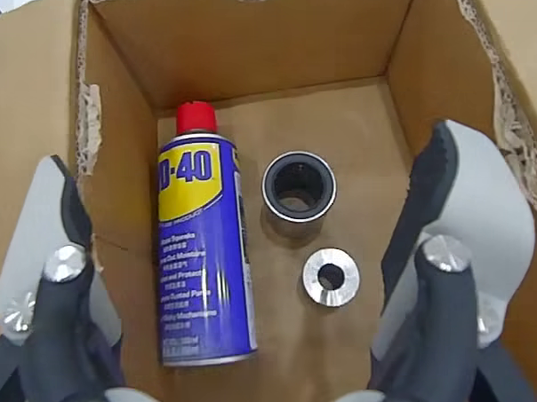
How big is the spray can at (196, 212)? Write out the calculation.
Physical size ≈ 19.0 cm
Opposite edges: (188, 102), (209, 366)
Apparent size = √((209 − 188)² + (366 − 102)²) = 265 px
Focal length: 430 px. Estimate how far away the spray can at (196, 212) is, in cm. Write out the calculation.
Distance = focal length × physical size / apparent size = 430 × 19.0 / 265 = 30.8 cm
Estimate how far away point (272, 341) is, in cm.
31.5
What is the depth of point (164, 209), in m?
0.304
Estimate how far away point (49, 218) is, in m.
0.097
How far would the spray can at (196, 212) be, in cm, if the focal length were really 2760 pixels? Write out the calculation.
Distance = focal length × physical size / apparent size = 2760 × 19.0 / 265 = 197.9 cm
